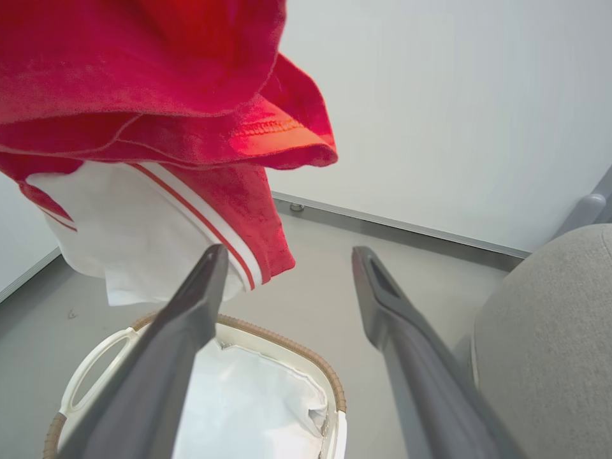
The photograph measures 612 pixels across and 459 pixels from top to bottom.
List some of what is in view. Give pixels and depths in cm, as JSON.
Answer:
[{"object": "basket", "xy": [311, 359], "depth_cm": 39.2}]

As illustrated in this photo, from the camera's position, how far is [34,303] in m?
0.576

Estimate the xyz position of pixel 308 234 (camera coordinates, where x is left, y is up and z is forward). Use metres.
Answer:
(-0.007, -0.013, 0.785)

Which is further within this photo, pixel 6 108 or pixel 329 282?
pixel 329 282

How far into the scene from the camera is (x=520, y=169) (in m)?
0.584

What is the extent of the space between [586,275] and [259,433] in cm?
41.1

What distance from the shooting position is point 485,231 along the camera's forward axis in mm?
679

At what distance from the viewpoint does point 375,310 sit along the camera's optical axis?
8.5cm

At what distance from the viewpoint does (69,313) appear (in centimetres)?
56.6

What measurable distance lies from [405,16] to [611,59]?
29.5 cm

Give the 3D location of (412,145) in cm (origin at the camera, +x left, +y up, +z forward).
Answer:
(-20.2, 15.9, 61.2)

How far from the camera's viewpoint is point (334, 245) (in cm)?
76.2

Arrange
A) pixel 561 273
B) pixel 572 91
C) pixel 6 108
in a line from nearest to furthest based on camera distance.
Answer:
pixel 6 108
pixel 561 273
pixel 572 91

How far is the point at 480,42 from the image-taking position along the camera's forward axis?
485mm

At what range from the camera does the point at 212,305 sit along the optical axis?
3.45 inches

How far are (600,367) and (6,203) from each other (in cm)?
77.2

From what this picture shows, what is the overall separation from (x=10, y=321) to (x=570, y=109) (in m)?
1.048

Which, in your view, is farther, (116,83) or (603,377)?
(603,377)
